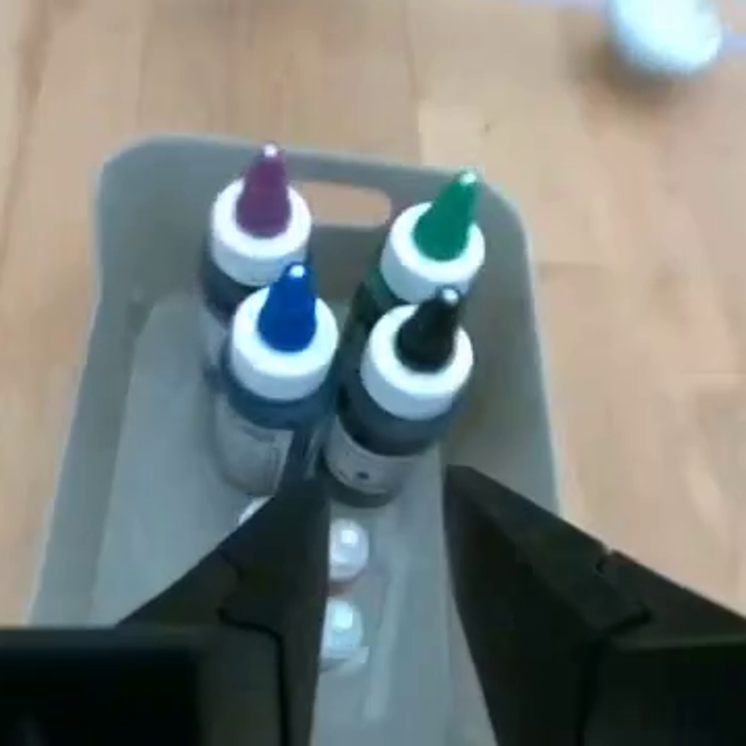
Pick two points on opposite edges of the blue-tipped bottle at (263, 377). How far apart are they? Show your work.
Actual span ≈ 2.9 cm
Edge pixels: (221, 371), (330, 387)
Apparent span = sqrt((330 - 221)^2 + (387 - 371)^2) = 110 px
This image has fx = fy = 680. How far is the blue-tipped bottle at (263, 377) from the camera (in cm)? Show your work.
Distance from the camera = focal length * actual span / apparent span = 680 * 2.9 / 110 = 17.9 cm
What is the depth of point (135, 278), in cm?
23.8
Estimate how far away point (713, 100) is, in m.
0.38
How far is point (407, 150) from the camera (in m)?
0.33
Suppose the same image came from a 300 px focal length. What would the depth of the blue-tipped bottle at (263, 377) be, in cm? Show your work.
Distance from the camera = focal length * actual span / apparent span = 300 * 2.9 / 110 = 7.9 cm
